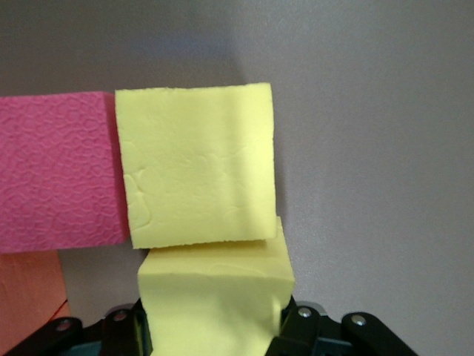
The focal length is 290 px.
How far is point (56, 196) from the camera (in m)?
0.12
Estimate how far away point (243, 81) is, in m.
0.16
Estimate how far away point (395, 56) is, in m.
0.16
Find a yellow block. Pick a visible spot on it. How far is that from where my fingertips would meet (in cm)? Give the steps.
Where the fingertips would meet: at (220, 283), depth ≈ 16.4 cm
Yellow block: at (196, 146), depth ≈ 11.1 cm
Forward = object depth - fingertip depth = 11.1 - 16.4 = -5.3 cm
Right of the fingertips ≈ -0.6 cm
Down from the fingertips ≈ -7.2 cm
Total distance = √(forward² + right² + down²) = √((-5.3)² + (-0.6)² + (-7.2)²) = 9.0 cm
